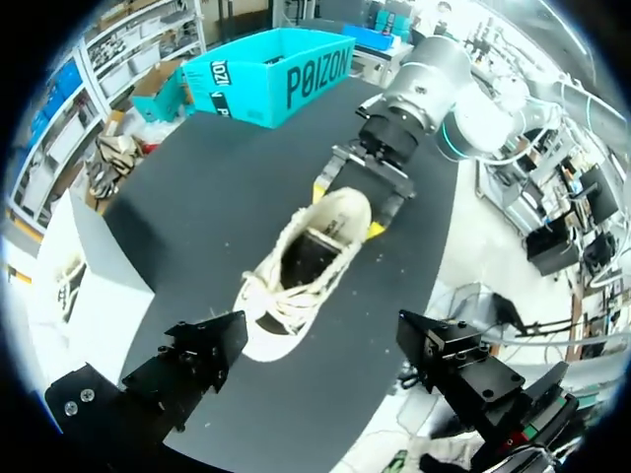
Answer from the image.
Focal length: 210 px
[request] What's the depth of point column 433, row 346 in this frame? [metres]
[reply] about 0.067 metres
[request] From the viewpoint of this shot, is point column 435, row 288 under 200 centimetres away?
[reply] yes
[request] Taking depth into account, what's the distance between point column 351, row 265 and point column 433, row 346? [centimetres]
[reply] about 24.0 centimetres
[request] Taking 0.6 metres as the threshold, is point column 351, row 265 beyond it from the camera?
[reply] no
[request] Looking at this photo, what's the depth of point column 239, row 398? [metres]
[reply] about 0.213 metres
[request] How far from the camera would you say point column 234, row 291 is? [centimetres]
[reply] about 26.9 centimetres
